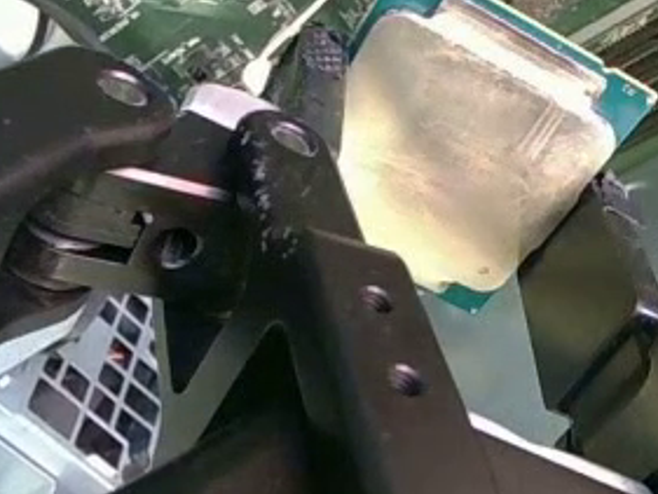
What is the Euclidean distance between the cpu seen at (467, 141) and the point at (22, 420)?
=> approx. 8 inches
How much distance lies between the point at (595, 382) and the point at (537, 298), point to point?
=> approx. 1 inch
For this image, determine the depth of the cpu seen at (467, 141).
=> approx. 6 inches
